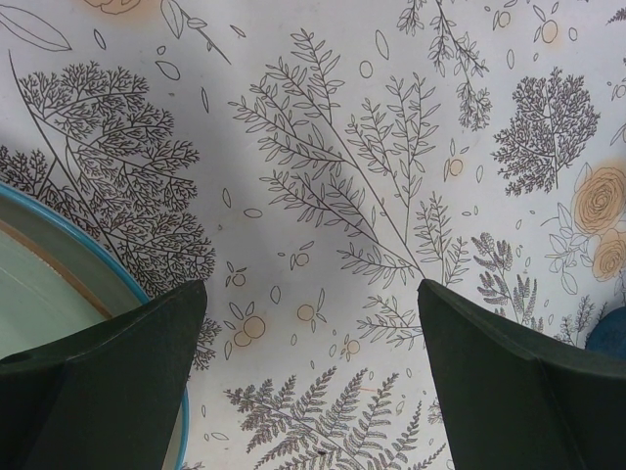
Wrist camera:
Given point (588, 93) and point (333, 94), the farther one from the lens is point (588, 93).
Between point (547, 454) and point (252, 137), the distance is 13 centimeters.
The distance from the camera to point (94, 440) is 7 centimeters.
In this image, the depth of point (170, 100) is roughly 14 centimeters.
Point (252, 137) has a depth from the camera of 15 centimeters.
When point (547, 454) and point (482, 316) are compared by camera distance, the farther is point (482, 316).
